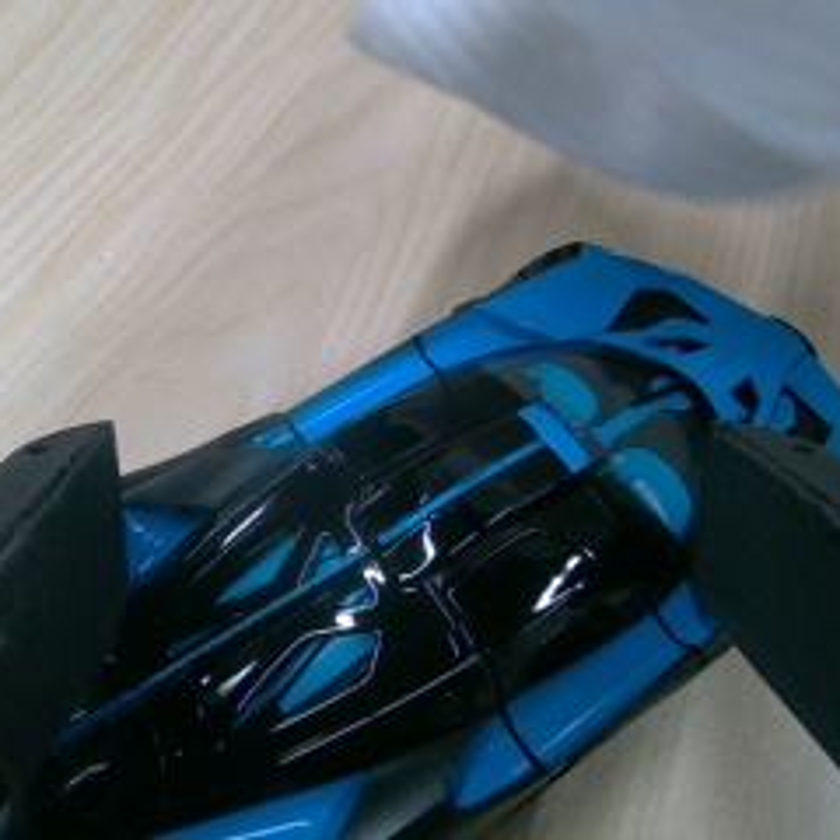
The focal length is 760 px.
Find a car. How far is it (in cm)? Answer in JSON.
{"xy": [414, 614], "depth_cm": 8.8}
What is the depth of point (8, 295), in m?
0.16
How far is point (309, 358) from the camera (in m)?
0.15
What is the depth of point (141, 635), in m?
0.08
